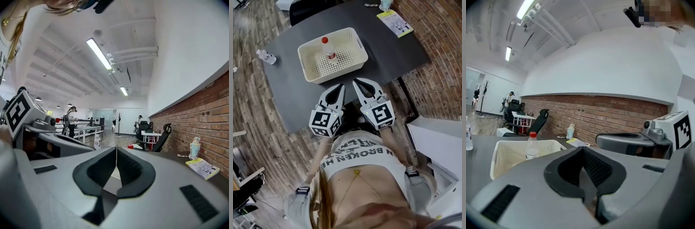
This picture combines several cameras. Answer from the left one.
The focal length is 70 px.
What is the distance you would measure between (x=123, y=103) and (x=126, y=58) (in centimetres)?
384.2

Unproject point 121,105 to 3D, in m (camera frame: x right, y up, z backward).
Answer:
(0.553, 0.698, -5.358)

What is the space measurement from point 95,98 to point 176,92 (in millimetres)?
6156

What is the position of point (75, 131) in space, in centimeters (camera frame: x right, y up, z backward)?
(-240.3, -104.1, -384.4)

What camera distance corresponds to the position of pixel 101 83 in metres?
4.08

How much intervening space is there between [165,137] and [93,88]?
5432mm

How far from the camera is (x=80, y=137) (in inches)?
147.08

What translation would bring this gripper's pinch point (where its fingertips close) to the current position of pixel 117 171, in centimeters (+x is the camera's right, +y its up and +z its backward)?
(1.7, -35.6, -29.0)

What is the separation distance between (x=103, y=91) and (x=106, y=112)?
192.4 cm

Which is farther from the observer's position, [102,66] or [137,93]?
[137,93]

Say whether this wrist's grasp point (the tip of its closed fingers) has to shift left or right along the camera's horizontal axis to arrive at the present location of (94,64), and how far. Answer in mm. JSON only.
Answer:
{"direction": "left", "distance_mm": 920}

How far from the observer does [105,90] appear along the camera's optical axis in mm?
5548

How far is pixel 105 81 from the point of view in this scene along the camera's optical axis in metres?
4.05

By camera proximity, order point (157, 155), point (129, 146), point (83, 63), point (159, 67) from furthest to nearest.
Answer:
1. point (83, 63)
2. point (159, 67)
3. point (157, 155)
4. point (129, 146)

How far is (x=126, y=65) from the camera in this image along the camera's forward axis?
236.0cm

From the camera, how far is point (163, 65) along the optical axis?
1.02 meters

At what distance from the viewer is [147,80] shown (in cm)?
292.2

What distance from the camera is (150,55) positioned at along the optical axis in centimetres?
128.7

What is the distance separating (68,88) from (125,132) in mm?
6018

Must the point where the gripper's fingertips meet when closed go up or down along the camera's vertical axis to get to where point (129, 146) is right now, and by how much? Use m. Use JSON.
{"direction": "down", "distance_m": 0.129}

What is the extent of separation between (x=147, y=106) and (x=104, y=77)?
3536 millimetres

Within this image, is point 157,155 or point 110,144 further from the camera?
point 110,144

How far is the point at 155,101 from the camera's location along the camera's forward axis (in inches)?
81.43

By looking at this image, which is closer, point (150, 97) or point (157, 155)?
point (157, 155)

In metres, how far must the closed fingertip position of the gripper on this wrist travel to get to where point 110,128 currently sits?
5.53

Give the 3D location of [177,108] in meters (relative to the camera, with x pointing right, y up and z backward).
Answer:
(1.095, 0.104, -0.918)

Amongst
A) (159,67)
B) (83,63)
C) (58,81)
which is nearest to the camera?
(159,67)
